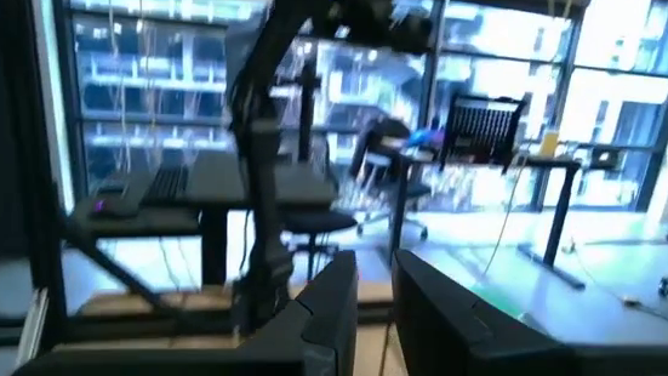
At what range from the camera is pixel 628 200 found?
5109mm

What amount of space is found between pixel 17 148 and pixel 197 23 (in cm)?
344.3

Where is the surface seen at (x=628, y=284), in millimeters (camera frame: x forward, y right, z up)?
(3208, 2475, -809)

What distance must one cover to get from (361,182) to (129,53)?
2433mm

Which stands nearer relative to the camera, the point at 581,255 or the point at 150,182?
the point at 150,182

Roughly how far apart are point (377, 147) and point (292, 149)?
1.901 meters

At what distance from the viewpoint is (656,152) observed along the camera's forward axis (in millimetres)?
5015

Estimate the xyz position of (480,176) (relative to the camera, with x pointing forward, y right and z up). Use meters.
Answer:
(4.209, 1.582, 0.123)

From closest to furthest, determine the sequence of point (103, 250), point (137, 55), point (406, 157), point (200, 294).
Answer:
point (103, 250) → point (200, 294) → point (406, 157) → point (137, 55)

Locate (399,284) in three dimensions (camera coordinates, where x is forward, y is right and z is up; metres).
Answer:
(0.093, 0.016, -0.023)

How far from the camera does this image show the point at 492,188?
4300 millimetres

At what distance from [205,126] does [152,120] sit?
0.481 m

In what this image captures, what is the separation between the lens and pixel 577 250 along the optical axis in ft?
12.743

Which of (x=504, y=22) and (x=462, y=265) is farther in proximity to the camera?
(x=504, y=22)

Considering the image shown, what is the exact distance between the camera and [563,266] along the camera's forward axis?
3.477 metres

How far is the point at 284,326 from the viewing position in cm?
6.3

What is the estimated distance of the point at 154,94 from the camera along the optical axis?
12.091ft

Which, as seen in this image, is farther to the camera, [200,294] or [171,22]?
[171,22]

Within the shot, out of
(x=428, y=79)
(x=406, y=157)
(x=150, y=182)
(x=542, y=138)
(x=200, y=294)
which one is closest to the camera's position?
(x=200, y=294)

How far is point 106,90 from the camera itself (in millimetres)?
3600

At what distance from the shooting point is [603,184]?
494.2cm

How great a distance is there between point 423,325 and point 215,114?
4.035 metres

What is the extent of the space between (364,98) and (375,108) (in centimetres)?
15.5
